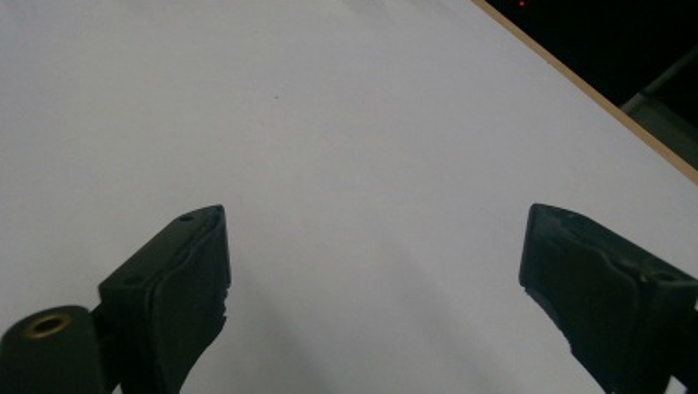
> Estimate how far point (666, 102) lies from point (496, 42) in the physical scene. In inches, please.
53.7 in
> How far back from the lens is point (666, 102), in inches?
It's 52.5 in away.
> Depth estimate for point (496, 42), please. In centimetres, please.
About 38.5 cm from the camera.
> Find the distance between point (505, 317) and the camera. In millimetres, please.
About 176 mm.
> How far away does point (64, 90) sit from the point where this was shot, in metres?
The camera is 0.167 m from point (64, 90).
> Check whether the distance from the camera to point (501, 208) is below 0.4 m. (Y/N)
Y
